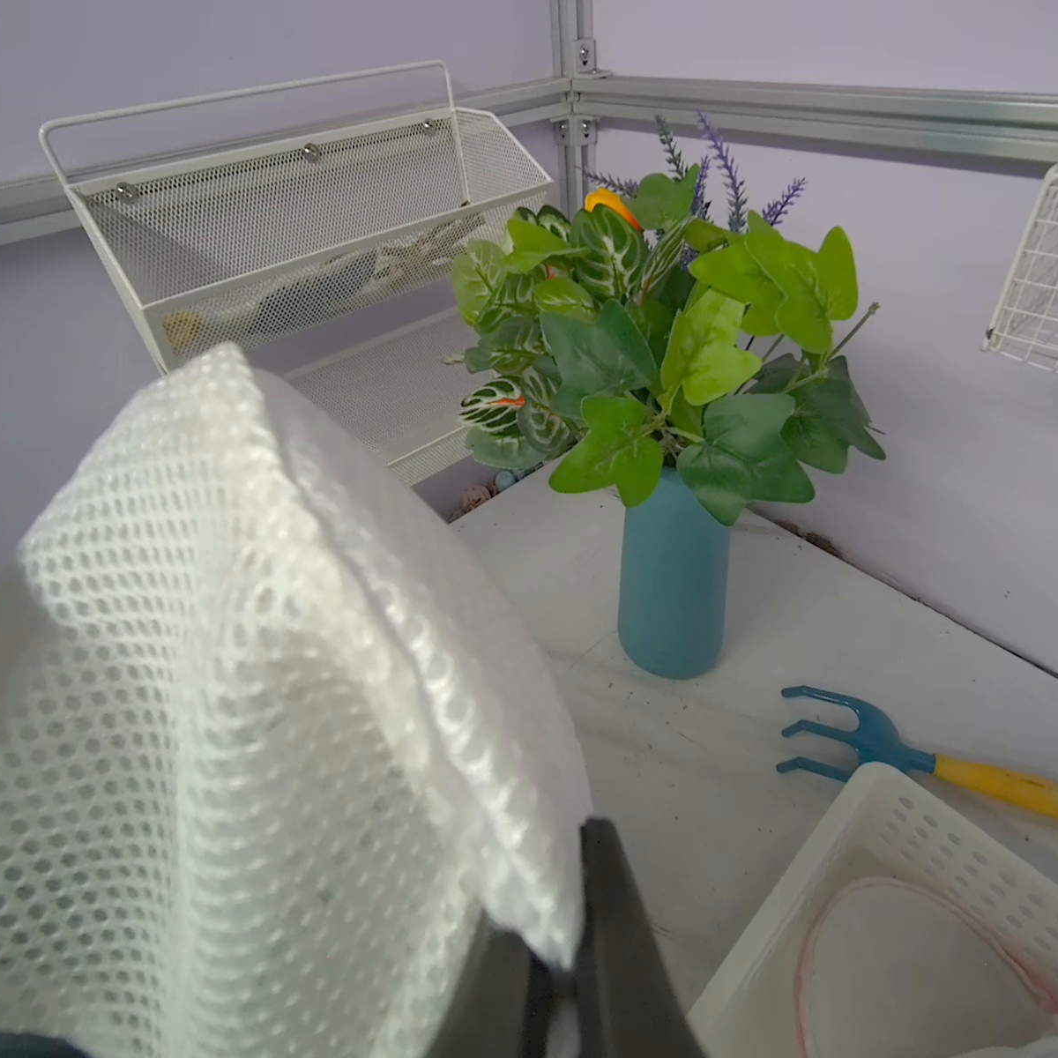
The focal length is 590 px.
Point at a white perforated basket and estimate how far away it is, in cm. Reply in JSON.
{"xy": [251, 236], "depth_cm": 47.9}
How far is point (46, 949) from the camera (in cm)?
11.4
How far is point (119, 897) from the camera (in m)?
0.116
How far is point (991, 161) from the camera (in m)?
0.402
